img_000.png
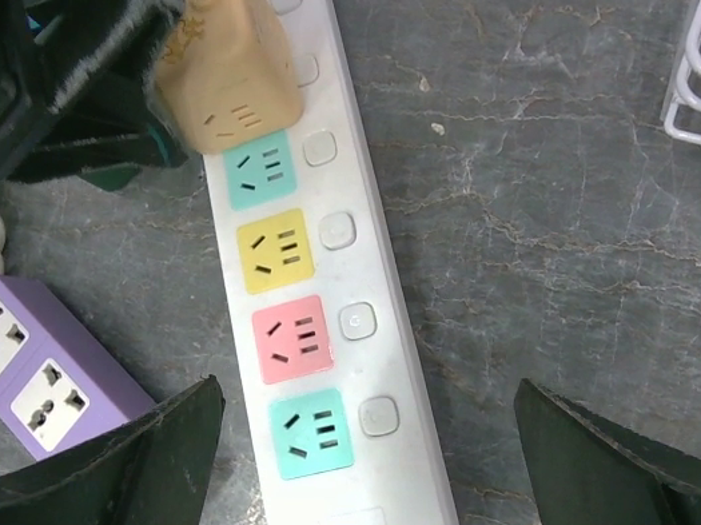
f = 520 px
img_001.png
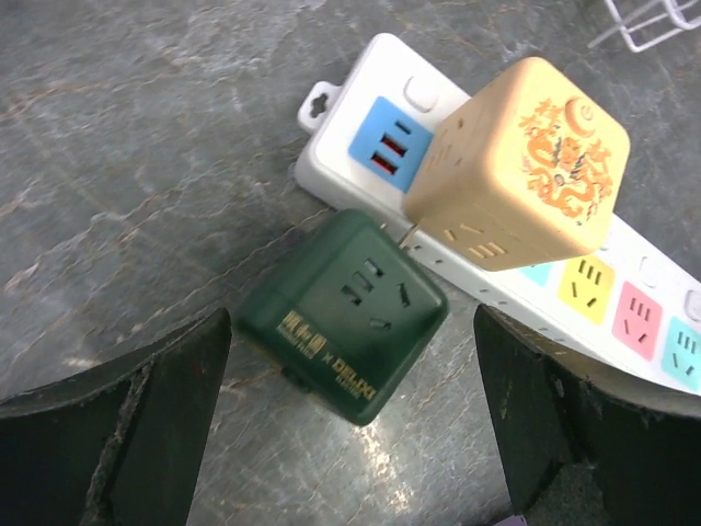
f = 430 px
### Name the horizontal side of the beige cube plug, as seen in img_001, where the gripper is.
left

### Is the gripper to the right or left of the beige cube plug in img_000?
right

